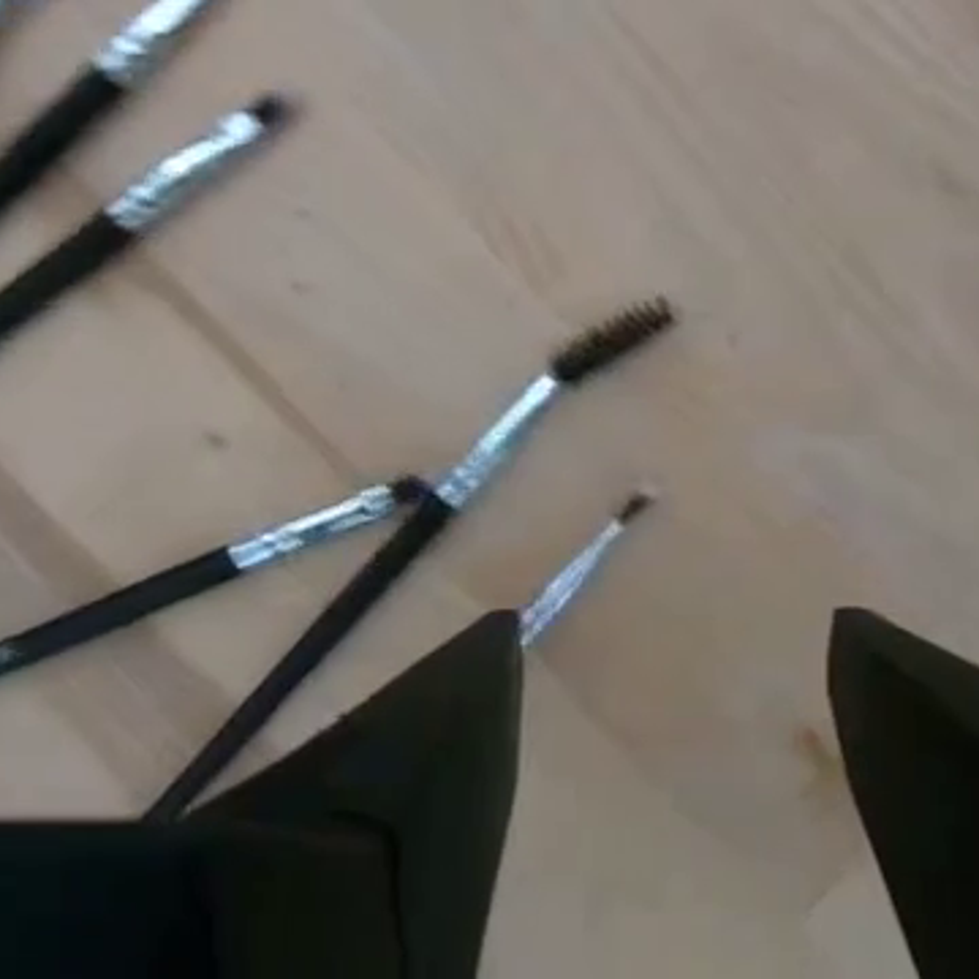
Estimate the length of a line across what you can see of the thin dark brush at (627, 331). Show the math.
True span ≈ 2.5 cm
Endpoints: (552, 375), (670, 307)
Apparent span = √((670 − 552)² + (375 − 307)²) = 136 px
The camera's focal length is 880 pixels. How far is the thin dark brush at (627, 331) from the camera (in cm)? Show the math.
Distance from the camera = focal length × true span / apparent span = 880 × 2.5 / 136 = 16.2 cm
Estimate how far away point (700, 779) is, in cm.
16.4
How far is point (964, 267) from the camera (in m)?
0.163
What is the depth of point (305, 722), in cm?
16.3
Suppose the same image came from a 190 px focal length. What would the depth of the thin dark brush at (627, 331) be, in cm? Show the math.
Distance from the camera = focal length × true span / apparent span = 190 × 2.5 / 136 = 3.5 cm
